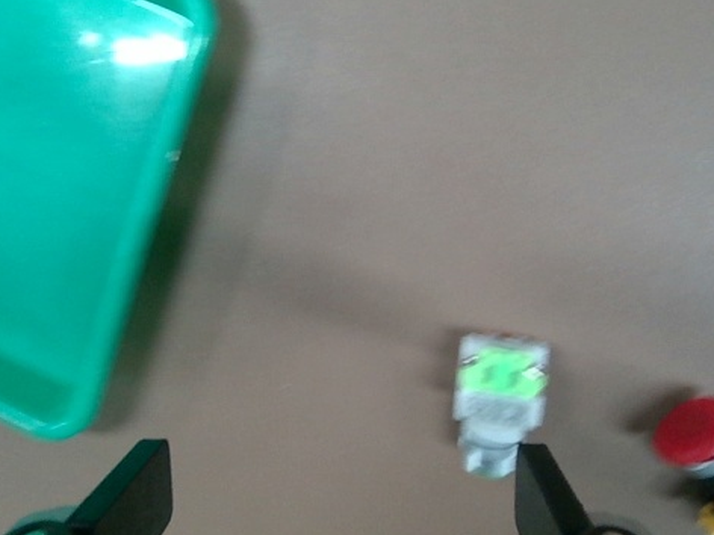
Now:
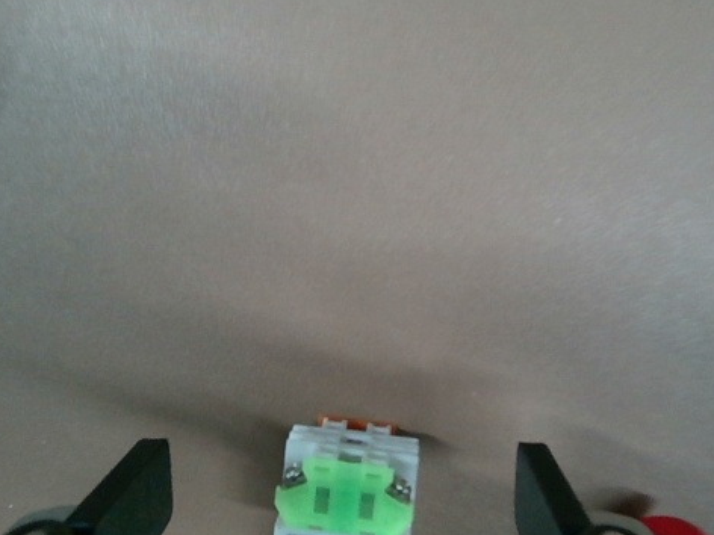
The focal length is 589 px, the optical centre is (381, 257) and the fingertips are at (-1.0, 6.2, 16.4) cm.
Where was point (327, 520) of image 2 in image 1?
[489, 387]
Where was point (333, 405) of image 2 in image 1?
[489, 323]
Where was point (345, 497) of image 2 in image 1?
[501, 373]
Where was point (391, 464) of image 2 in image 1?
[529, 355]
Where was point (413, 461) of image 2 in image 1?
[544, 353]
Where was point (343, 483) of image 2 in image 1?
[500, 364]
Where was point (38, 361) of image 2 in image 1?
[305, 300]
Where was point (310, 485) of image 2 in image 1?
[480, 366]
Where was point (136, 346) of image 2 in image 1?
[367, 290]
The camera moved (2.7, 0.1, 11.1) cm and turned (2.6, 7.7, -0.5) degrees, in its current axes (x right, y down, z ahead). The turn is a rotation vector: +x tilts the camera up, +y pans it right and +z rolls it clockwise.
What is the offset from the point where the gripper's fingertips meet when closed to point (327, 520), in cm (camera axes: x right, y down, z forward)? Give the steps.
In image 1: (489, 387)
Lens distortion: small
Corrected for the turn = (489, 387) rotated by (-2.6, -7.7, 0.5) degrees = (408, 414)
Parallax in y = 414 - 520 = -106 px
Pixels from centre = 414 - 257 = 157 px
Depth = (focal length · move down - pixels from centre · move ahead) / parallax = (589 · 0.1 - 157 · 11.1) / (-106) = (58.9 - 1742.7) / (-106) = -1683.8 / (-106) = 15.9 cm
Right of the camera = (x - centre x) · depth / focal length = (327 - 381) · 15.9 / 589 = -1.5 cm
Down from the camera = (y - centre y) · depth / focal length = (520 - 257) · 15.9 / 589 = 7.1 cm
Offset = (right, down, depth) - fingertips = (-1.5, 7.1, 15.9) - (-1.0, 6.2, 16.4) = (-0.5, 0.9, -0.5) cm
Between the fingers? yes
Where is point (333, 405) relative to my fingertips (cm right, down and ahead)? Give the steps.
In image 1: (489, 323)
Lens distortion: small
Corrected for the turn = (489, 323) rotated by (-2.6, -7.7, 0.5) degrees = (408, 350)
Parallax in x = 408 - 333 = 75 px
Pixels from centre = 408 - 381 = 27 px
Depth = (focal length · move right - pixels from centre · move ahead) / parallax = (589 · 2.7 - 27 · 11.1) / 75 = (1590.3 - 299.7) / 75 = 1290.6 / 75 = 17.2 cm
Right of the camera = (x - centre x) · depth / focal length = (333 - 381) · 17.2 / 589 = -1.4 cm
Down from the camera = (y - centre y) · depth / focal length = (405 - 257) · 17.2 / 589 = 4.3 cm
Offset = (right, down, depth) - fingertips = (-1.4, 4.3, 17.2) - (-1.0, 6.2, 16.4) = (-0.4, -1.9, 0.8) cm
Between the fingers? no
